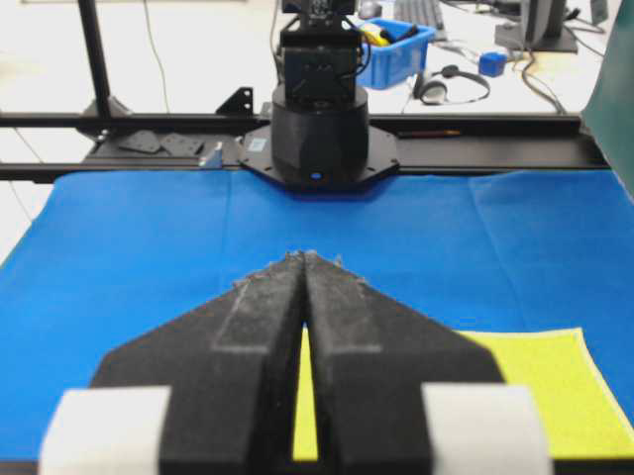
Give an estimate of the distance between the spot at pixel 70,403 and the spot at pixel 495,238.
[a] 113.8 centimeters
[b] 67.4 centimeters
b
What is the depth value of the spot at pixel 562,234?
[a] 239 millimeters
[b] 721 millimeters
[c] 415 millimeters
b
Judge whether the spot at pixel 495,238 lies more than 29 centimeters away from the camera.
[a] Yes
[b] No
a
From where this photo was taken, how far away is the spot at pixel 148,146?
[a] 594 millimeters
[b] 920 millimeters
b
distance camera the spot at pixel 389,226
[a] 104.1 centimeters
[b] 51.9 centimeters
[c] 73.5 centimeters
c
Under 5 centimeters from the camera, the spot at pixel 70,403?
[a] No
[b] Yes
a
